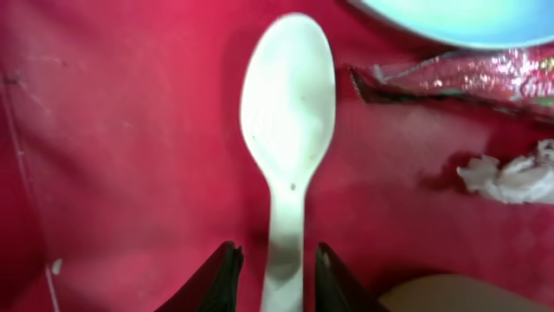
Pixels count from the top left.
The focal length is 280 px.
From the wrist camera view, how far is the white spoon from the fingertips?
5.1 centimeters.
